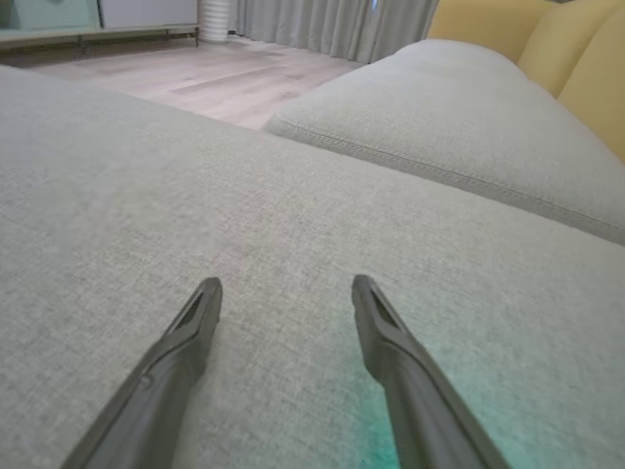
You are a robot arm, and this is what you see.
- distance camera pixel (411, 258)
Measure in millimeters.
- 153 millimeters
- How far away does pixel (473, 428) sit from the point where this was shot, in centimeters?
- 6.1 centimeters
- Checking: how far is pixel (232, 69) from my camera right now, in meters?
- 2.235 meters
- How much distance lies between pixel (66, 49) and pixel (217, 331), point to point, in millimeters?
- 2771 millimeters
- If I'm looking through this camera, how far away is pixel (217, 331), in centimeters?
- 9.9 centimeters
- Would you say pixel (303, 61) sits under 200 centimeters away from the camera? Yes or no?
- no
